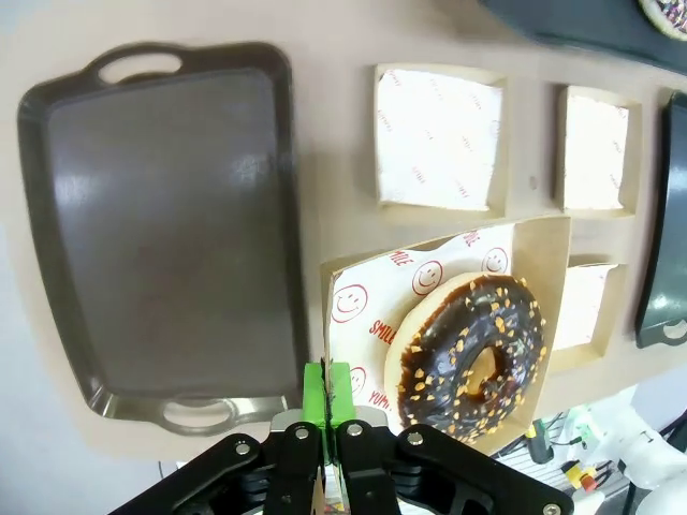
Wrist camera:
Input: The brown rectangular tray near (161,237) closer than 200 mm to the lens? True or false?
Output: False
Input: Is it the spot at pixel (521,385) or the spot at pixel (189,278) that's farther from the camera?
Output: spot at pixel (189,278)
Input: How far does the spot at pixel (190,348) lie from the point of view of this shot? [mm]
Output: 397
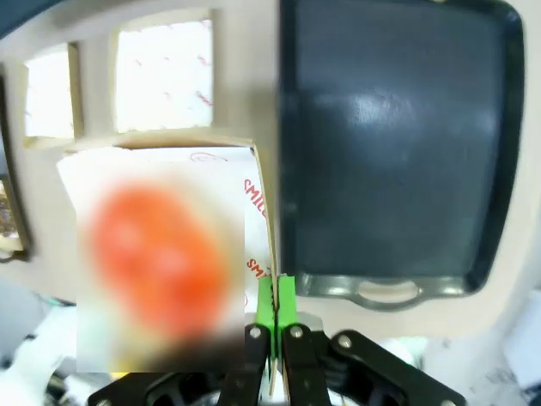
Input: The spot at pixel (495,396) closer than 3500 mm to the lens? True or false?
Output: True
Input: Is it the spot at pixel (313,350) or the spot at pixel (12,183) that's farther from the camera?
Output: spot at pixel (12,183)
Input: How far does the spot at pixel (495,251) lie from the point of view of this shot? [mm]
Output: 326
